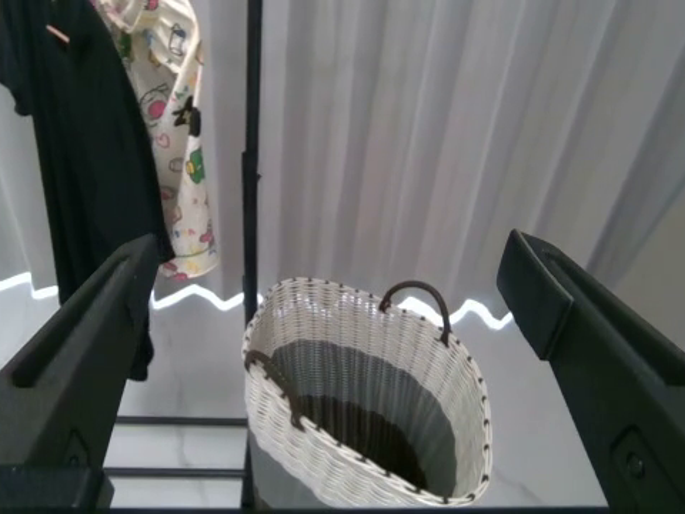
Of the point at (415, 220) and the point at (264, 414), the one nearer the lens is the point at (264, 414).
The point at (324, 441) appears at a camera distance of 63 centimetres.
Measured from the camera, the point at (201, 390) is 120 centimetres away.
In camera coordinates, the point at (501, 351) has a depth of 149 centimetres.
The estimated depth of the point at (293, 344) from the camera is 100 centimetres.
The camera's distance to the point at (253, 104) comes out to 67 centimetres.
